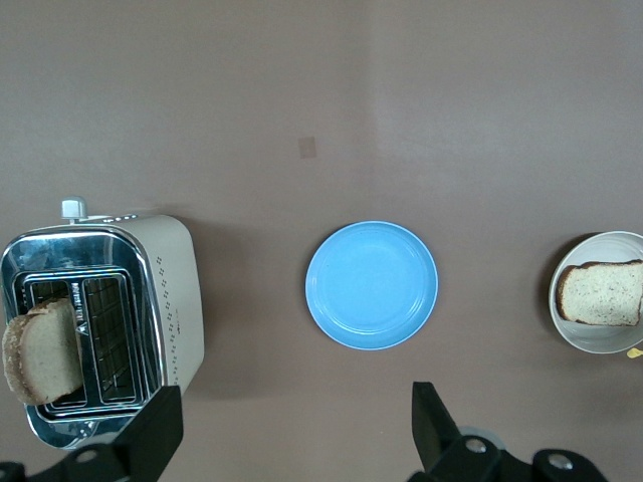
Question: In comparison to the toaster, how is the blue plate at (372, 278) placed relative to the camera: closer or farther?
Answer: farther

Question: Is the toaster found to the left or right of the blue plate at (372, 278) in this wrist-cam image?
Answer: left

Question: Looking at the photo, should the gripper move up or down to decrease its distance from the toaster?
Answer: up

